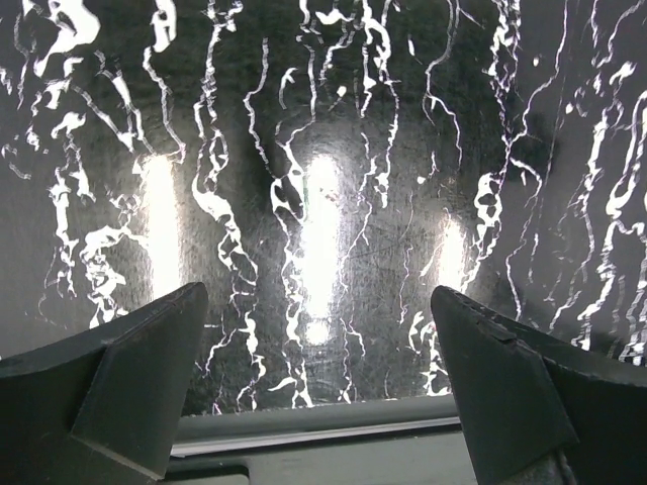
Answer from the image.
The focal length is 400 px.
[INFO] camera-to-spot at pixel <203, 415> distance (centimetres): 32.3
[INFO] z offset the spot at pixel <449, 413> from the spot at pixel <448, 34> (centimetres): 9.1
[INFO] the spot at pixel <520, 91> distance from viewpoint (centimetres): 30.4
